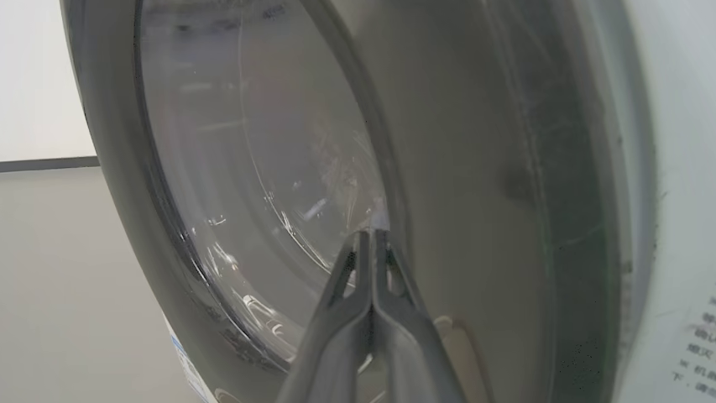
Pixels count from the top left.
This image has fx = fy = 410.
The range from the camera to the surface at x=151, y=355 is 73 cm.
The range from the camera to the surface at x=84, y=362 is 72 cm.
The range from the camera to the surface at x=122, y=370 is 70 cm.
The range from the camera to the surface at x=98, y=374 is 70 cm.
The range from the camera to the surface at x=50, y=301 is 86 cm.
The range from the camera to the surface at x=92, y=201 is 126 cm.
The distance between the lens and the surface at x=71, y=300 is 87 cm.
